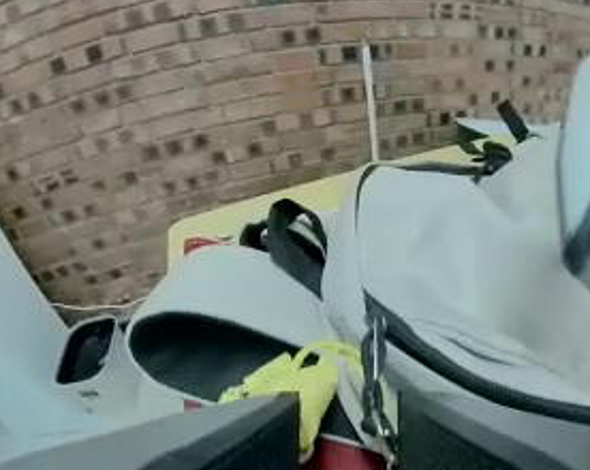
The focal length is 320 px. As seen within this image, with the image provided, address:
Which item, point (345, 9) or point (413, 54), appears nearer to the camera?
point (345, 9)

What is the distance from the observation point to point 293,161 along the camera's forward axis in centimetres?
100.1

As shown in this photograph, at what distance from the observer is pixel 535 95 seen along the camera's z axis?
3.403ft

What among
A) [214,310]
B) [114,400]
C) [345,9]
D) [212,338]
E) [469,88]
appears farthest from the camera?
[469,88]

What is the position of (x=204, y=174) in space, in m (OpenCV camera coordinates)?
(-0.274, -0.182, 0.962)

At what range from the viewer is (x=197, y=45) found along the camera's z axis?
772 millimetres

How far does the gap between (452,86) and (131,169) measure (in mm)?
1058

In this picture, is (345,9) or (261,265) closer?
(261,265)

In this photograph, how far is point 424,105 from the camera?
0.99m

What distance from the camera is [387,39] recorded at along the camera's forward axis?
0.85 metres

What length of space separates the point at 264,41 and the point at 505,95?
2.973 feet

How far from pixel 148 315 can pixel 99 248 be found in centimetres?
101.0

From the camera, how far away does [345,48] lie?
84.5cm

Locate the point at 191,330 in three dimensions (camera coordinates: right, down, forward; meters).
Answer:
(-0.070, 0.063, 0.211)

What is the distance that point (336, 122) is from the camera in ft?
3.16

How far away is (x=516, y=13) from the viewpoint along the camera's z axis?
2.788 ft

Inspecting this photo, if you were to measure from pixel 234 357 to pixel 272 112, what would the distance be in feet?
2.72
